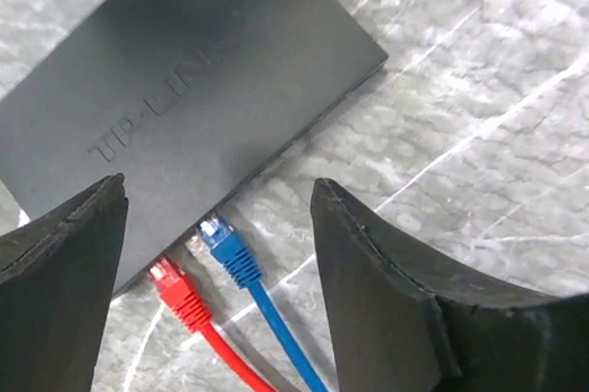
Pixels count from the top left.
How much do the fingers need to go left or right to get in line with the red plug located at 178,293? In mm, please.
18 millimeters to the left
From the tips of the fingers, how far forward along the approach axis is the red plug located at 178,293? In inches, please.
0.2 inches
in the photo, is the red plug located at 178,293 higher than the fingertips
no
